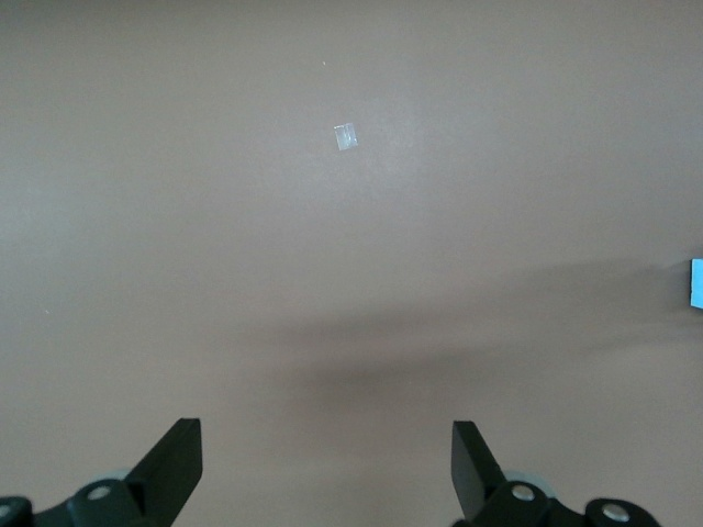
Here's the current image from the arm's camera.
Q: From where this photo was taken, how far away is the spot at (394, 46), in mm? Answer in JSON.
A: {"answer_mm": 517}
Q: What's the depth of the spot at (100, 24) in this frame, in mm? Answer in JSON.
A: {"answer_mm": 533}
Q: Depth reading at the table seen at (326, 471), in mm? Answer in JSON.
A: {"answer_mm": 605}
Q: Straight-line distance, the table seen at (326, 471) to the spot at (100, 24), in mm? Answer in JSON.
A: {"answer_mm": 665}
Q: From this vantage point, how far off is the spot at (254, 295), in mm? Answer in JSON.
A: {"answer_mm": 573}
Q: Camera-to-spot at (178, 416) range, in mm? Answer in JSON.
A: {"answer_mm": 605}
